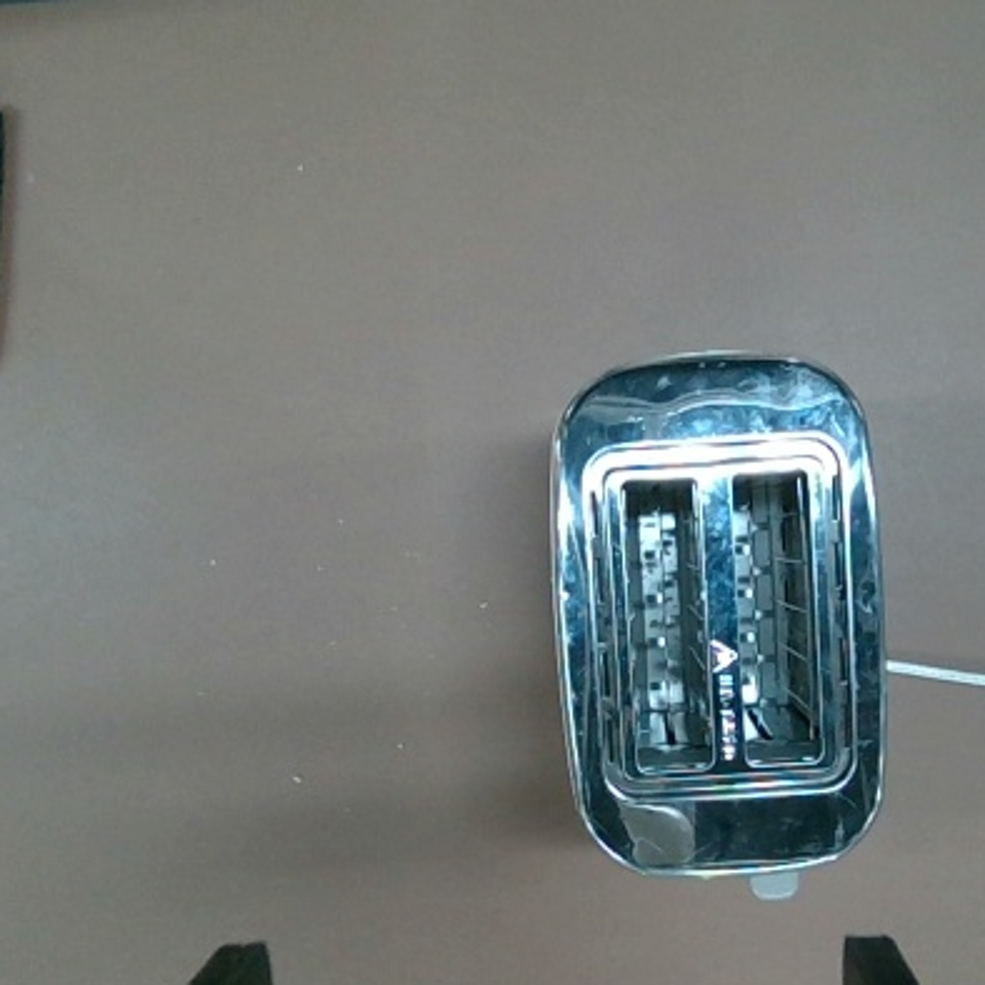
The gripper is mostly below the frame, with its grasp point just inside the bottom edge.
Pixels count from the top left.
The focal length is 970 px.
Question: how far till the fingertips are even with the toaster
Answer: 11.8 inches

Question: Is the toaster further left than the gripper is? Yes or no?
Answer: no

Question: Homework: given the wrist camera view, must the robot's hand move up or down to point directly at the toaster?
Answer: up

